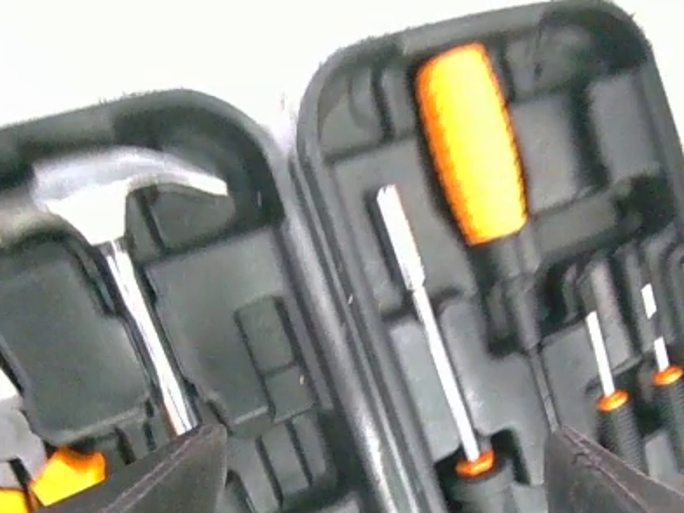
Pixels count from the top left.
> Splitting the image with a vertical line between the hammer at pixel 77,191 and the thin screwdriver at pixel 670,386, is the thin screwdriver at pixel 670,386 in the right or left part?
Right
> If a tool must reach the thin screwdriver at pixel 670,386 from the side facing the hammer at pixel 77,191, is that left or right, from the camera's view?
Left
